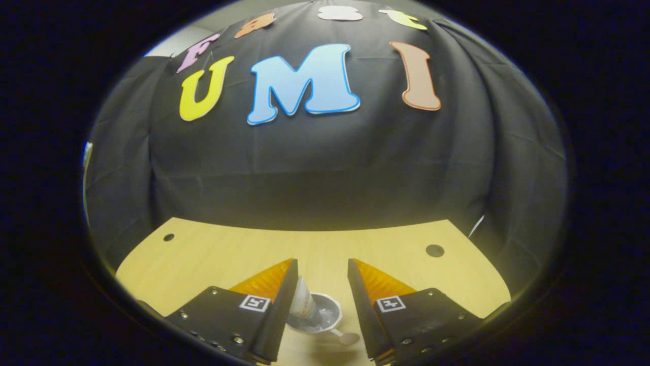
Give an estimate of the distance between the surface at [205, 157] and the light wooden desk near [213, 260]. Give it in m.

Roughly 0.407m

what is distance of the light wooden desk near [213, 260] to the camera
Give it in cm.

Roughly 30.2cm

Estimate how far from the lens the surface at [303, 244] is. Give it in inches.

Roughly 15.8in

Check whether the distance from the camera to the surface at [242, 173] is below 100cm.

Yes

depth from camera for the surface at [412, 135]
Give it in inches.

Roughly 16.1in

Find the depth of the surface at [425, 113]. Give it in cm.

Roughly 37.9cm

